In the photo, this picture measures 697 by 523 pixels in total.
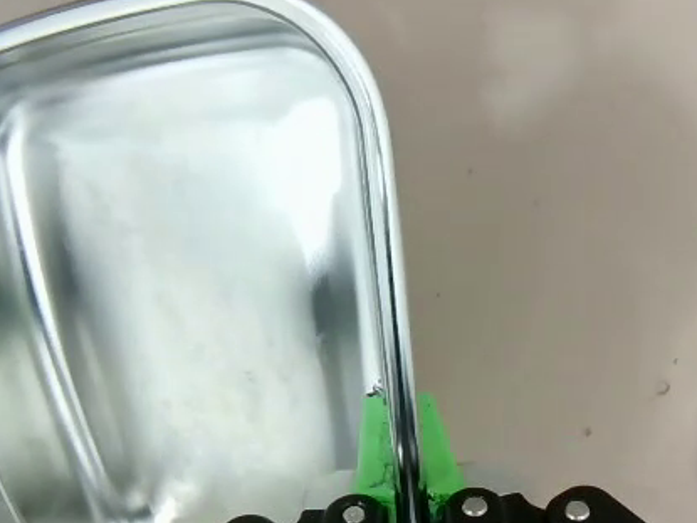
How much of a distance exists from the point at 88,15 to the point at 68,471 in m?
0.157

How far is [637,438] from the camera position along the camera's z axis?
0.165 metres

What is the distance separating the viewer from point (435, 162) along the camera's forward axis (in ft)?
0.497

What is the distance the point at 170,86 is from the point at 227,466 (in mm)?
120

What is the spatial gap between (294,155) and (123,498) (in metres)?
0.142

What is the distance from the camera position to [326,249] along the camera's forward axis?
0.539 feet

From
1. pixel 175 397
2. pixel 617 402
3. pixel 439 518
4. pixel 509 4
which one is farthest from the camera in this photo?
pixel 175 397

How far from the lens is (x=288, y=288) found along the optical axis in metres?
0.169

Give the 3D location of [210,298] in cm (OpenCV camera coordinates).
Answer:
(-4.0, 1.0, 17.4)

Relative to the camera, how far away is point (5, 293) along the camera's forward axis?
182 millimetres

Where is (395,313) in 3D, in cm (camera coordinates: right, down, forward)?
(0.9, 1.1, 12.3)

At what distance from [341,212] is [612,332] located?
3.19 inches

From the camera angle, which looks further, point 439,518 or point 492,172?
point 492,172

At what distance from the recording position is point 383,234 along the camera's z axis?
12.0cm

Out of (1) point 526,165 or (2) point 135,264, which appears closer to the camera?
(1) point 526,165

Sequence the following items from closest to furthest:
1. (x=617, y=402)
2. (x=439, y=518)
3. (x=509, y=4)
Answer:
(x=439, y=518) < (x=509, y=4) < (x=617, y=402)

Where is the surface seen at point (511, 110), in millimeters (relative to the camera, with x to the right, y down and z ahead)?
(40, -38, 144)

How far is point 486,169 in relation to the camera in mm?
150

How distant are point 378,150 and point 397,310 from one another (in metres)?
0.032

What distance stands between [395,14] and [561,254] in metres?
0.075

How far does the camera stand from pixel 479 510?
3.89 inches

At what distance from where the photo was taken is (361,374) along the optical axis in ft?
0.572
